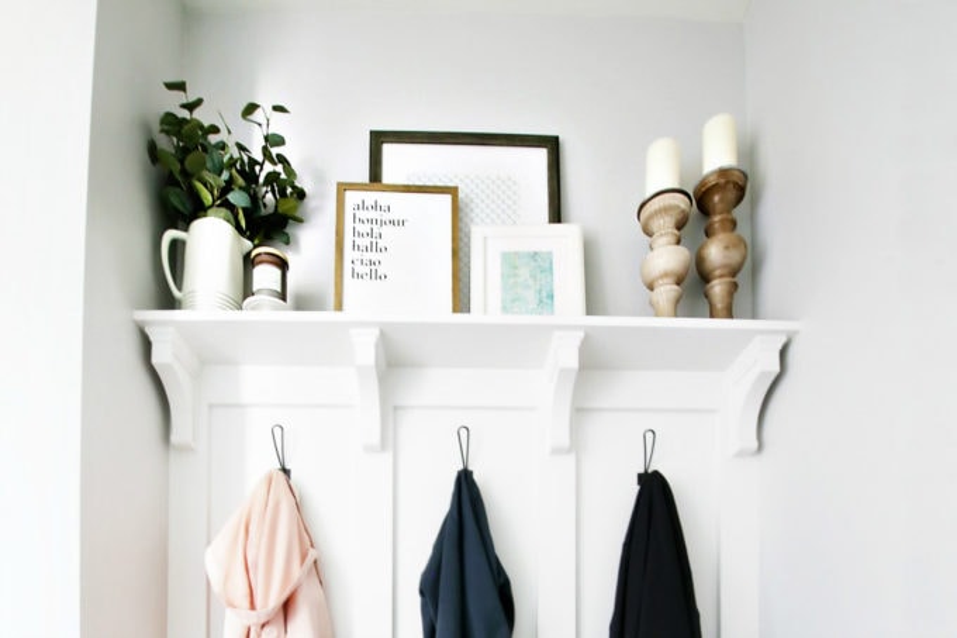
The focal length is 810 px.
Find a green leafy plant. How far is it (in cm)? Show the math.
Position in the image: (225, 171)
Edges: (159, 124), (301, 221)
Span in the image = sqrt((301 - 159)**2 + (221 - 124)**2) = 172 px
Real span ~ 37.1 cm
Depth = focal length * real span / span in the image = 810 * 37.1 / 172 = 174.7 cm
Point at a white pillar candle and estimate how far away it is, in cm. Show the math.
Position in the image: (662, 166)
Edges: (656, 192), (667, 138)
Span in the image = sqrt((667 - 656)**2 + (192 - 138)**2) = 55 px
Real span ~ 11.8 cm
Depth = focal length * real span / span in the image = 810 * 11.8 / 55 = 173.8 cm
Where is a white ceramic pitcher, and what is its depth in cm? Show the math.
Position in the image: (207, 265)
Edges: (201, 217), (213, 309)
Span in the image = sqrt((213 - 201)**2 + (309 - 217)**2) = 93 px
Real span ~ 19.0 cm
Depth = focal length * real span / span in the image = 810 * 19.0 / 93 = 165.5 cm
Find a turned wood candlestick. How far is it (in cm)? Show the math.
Position in the image: (721, 237)
Edges: (719, 317), (722, 168)
Span in the image = sqrt((722 - 719)**2 + (317 - 168)**2) = 149 px
Real span ~ 32.0 cm
Depth = focal length * real span / span in the image = 810 * 32.0 / 149 = 174.0 cm
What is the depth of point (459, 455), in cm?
179.2
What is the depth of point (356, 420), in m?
1.782
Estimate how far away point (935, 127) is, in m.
1.317
